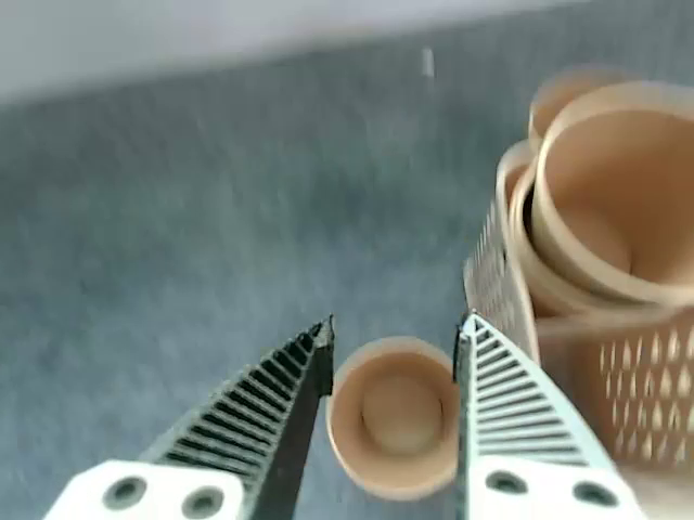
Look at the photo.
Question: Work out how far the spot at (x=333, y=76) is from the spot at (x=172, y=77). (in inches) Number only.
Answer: 5.6

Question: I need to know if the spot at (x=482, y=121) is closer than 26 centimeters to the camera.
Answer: no

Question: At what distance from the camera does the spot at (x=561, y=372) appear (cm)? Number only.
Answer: 31.2

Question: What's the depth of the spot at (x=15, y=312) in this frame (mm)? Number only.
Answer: 375

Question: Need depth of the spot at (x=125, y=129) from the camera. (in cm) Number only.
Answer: 41.6

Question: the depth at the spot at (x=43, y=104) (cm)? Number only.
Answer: 43.5

